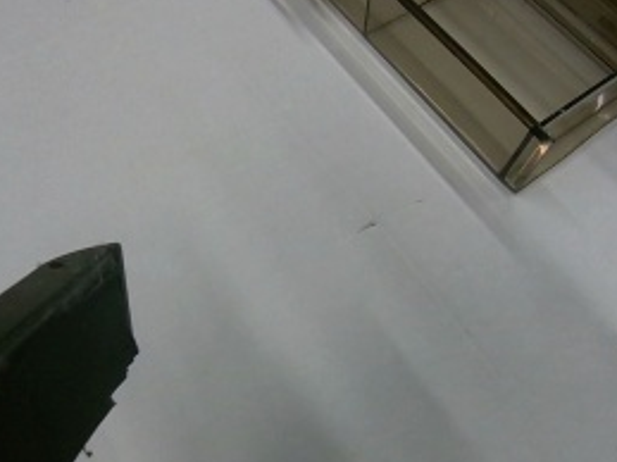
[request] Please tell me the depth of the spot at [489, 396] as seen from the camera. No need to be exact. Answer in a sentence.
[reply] It's 0.14 metres away.
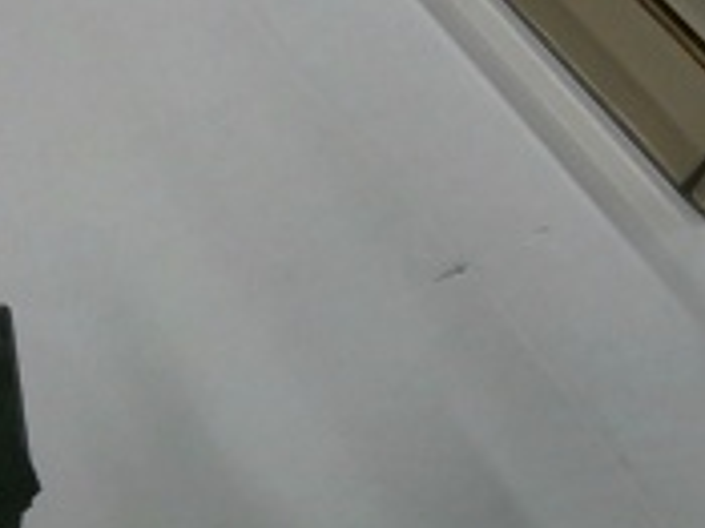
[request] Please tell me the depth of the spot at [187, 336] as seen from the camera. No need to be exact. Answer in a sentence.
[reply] It's 0.15 metres away.
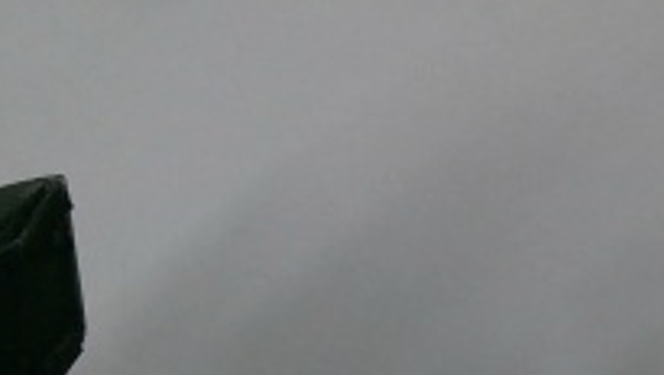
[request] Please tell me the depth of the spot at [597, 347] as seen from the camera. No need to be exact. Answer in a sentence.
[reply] It's 0.14 metres away.
